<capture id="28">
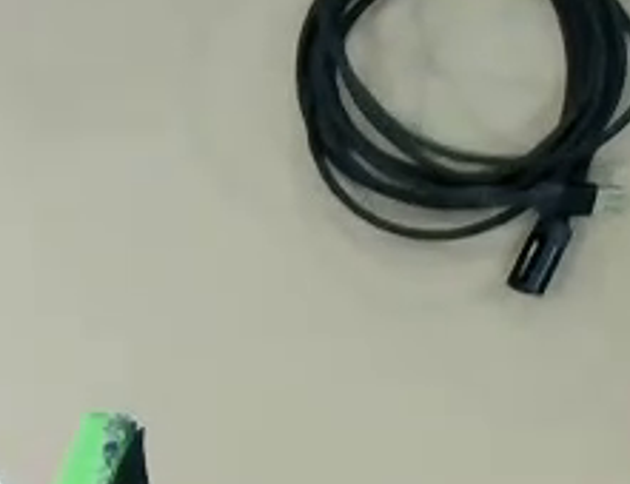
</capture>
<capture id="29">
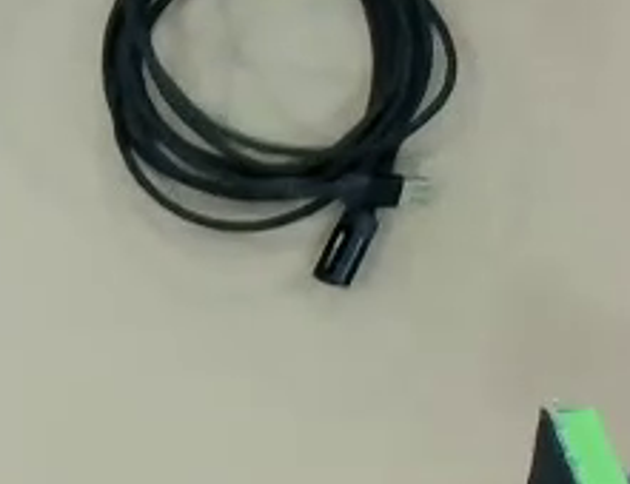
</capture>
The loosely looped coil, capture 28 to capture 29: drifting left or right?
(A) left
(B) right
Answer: A
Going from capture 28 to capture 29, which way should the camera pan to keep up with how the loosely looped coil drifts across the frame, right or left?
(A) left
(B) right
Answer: A
